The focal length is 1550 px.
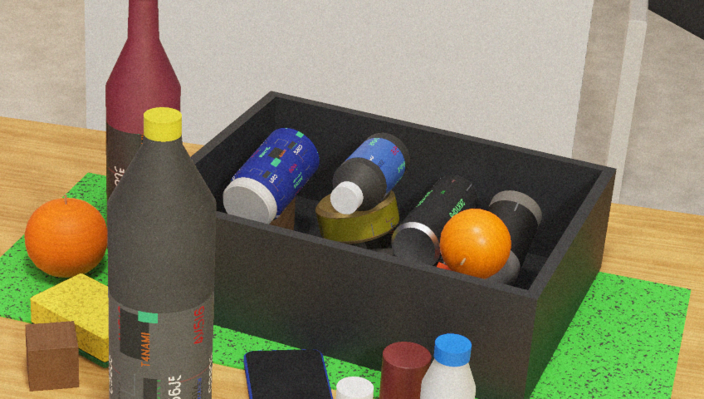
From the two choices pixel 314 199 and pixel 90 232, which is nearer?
pixel 90 232

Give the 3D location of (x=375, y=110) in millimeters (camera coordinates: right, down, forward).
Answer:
(41, -156, 2711)

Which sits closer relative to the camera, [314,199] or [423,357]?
[423,357]

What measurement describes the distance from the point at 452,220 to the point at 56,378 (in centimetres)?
39.8

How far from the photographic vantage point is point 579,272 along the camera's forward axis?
5.092ft

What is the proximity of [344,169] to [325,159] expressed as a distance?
18.5 centimetres

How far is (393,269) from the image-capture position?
142.1cm

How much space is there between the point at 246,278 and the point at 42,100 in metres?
2.415

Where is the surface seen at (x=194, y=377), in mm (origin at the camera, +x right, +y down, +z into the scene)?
(-132, 149, 1299)

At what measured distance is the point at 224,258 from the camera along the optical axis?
149.0cm

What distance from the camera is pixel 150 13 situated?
5.005 ft

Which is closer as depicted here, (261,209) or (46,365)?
(46,365)

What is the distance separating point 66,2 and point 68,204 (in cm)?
292.6

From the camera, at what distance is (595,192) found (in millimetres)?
1573

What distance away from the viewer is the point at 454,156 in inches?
66.15

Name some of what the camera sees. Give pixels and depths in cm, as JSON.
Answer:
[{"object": "can", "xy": [432, 219], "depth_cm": 157.7}]

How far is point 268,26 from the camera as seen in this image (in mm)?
2679

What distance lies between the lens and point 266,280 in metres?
1.482
